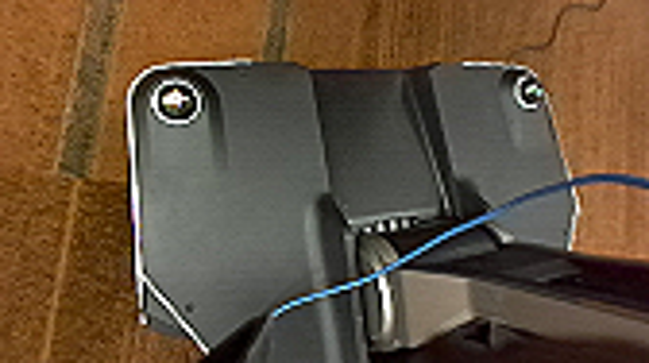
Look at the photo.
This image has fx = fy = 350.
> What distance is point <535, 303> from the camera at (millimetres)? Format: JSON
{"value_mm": 222}
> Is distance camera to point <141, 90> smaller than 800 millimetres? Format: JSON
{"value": true}
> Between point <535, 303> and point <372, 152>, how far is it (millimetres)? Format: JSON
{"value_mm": 314}
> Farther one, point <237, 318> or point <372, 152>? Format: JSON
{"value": "point <372, 152>"}
